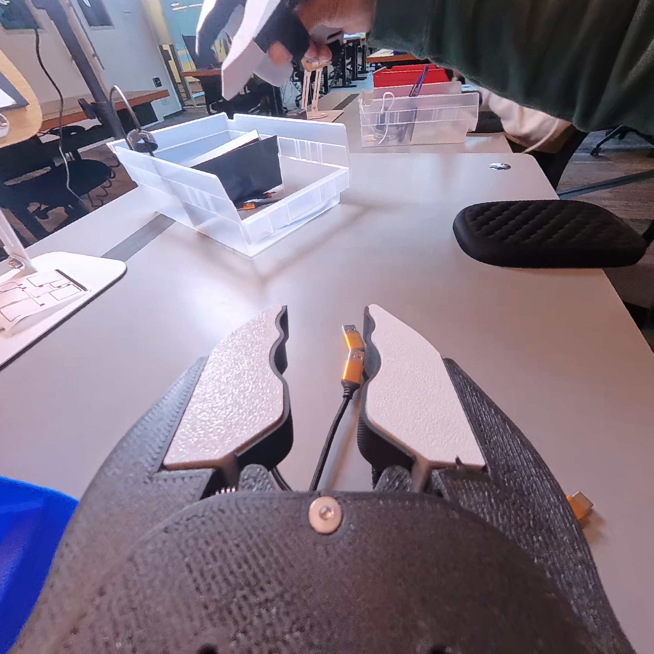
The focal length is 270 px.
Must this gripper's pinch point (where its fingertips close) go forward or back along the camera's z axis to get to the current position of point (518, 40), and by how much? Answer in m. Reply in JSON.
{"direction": "forward", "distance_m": 0.097}

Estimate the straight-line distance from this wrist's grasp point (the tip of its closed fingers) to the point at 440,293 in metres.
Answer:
0.18

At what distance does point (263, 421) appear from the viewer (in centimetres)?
7.1

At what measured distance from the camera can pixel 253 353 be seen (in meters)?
0.10

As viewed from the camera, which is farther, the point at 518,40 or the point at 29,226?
the point at 29,226

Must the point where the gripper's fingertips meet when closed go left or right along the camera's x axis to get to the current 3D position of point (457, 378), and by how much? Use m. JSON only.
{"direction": "right", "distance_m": 0.041}

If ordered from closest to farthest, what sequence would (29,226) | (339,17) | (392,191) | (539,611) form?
(539,611)
(339,17)
(392,191)
(29,226)

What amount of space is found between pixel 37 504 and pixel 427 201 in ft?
1.63

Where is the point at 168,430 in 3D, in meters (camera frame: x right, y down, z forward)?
(-0.040, 0.026, 0.069)

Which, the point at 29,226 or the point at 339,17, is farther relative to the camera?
the point at 29,226

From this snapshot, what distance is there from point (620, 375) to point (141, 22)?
23.356 feet

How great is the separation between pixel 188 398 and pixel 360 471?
135 mm

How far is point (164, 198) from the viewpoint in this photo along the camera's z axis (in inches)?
15.68

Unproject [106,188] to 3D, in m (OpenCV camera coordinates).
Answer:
(-2.102, -1.318, 2.619)

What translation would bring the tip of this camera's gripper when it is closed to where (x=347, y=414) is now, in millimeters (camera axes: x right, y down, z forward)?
(15, 73, 57)

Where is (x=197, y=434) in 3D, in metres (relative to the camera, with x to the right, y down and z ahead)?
(-0.032, 0.027, 0.068)

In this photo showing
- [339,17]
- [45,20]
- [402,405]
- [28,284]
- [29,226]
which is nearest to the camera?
[402,405]

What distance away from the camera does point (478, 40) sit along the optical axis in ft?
0.82

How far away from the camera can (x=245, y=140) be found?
0.44 meters

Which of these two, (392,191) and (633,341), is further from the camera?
(392,191)

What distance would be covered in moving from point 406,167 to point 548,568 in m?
0.60

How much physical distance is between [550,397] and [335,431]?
0.16 m

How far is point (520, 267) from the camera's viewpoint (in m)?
0.30

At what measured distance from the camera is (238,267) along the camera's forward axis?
340mm

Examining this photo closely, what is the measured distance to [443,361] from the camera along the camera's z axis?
92 millimetres

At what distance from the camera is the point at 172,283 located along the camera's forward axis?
328 millimetres

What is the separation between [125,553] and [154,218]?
52.8cm
